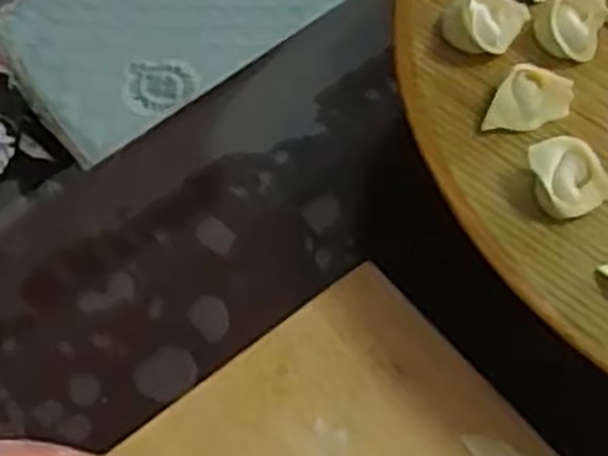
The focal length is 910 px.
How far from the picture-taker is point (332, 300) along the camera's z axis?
52.0 centimetres

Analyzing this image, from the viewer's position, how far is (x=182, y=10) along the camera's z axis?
108.3 cm

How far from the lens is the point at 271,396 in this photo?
492mm

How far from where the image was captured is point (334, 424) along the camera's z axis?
48.7 cm

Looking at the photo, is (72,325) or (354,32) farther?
(354,32)

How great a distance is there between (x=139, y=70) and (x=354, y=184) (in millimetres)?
514

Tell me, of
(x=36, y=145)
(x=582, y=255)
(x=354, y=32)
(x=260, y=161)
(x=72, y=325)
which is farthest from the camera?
(x=36, y=145)

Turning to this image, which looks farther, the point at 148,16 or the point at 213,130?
the point at 148,16

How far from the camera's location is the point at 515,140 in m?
0.452

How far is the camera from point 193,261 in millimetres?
558

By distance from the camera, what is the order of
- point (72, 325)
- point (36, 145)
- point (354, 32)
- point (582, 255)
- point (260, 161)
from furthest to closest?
point (36, 145) > point (354, 32) > point (260, 161) > point (72, 325) > point (582, 255)

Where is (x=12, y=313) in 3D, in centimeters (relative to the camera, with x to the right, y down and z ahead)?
(-16.9, 4.9, 53.5)

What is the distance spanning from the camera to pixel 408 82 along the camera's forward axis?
487 mm

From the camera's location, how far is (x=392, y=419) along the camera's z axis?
490 millimetres

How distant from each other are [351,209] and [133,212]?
13.6 cm

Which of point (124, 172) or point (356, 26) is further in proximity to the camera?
point (356, 26)

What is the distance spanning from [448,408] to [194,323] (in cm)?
15.3

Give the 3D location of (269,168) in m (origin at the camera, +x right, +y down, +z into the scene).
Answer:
(-0.023, -0.039, 0.592)

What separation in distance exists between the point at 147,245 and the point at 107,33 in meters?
0.573

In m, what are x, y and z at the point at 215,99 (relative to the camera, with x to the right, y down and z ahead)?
(-0.061, -0.088, 0.624)

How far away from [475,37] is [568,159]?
3.44 inches

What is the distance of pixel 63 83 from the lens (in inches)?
39.47

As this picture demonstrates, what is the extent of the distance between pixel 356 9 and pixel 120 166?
0.217 m
